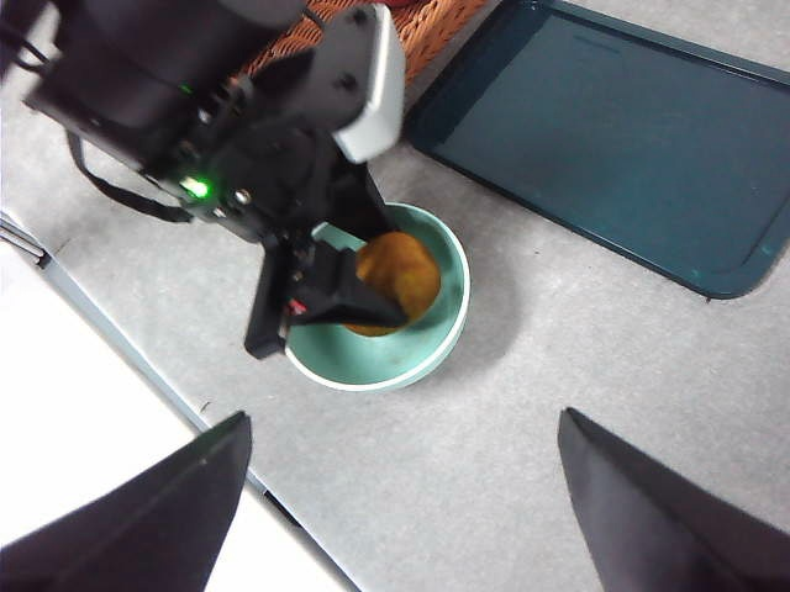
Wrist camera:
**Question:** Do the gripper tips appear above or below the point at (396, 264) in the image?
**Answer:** below

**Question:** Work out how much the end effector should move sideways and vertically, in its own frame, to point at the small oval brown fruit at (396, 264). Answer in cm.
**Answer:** 0.5 centimeters left, 2.5 centimeters down

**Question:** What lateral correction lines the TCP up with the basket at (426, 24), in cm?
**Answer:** 1.5 centimeters right

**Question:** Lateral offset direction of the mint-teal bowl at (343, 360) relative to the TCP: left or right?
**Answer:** left

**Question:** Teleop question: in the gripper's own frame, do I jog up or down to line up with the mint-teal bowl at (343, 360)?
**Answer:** down

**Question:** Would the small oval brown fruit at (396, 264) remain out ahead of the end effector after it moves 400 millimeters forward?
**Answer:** no

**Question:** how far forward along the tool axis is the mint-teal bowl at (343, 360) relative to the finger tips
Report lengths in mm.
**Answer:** 203 millimeters

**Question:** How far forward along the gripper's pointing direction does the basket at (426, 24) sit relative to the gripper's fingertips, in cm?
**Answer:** 32.8 centimeters

